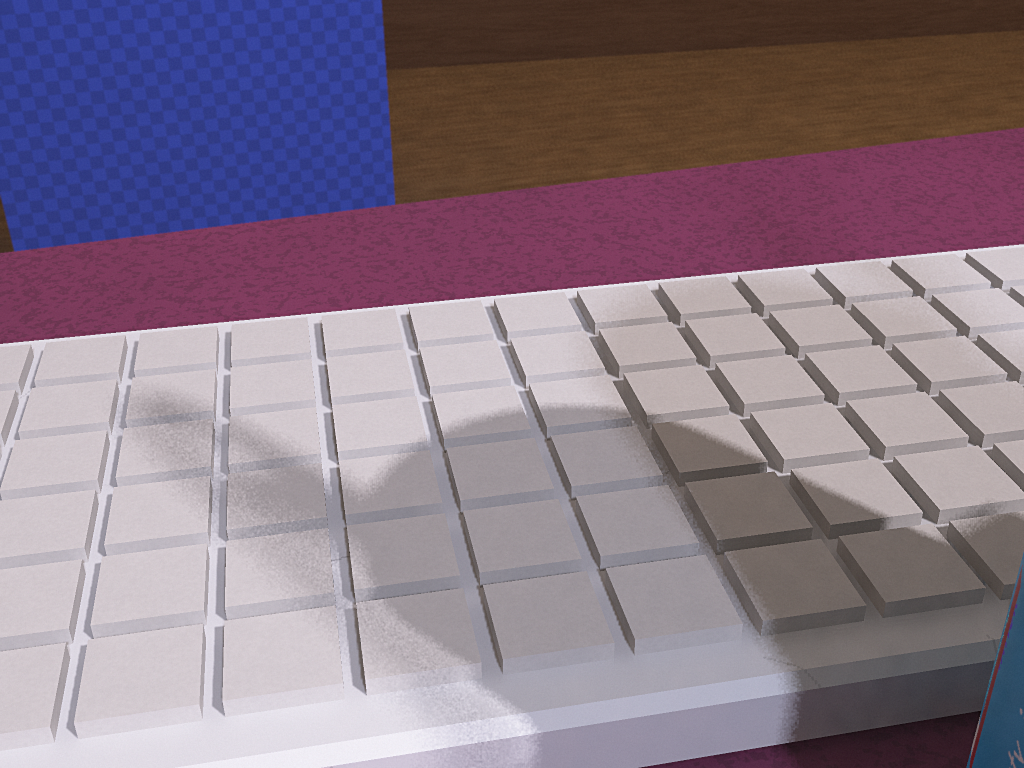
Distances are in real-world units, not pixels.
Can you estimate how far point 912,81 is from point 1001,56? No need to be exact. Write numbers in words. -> Four hundred eight millimetres.
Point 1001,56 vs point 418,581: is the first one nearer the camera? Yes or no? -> No.
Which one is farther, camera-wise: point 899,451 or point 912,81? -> Point 912,81.
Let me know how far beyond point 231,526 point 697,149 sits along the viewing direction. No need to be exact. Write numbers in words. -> Two thousand five hundred twenty-three millimetres.
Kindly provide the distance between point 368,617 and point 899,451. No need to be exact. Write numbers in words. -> One hundred millimetres.
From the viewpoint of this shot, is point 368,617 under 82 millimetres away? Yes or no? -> No.
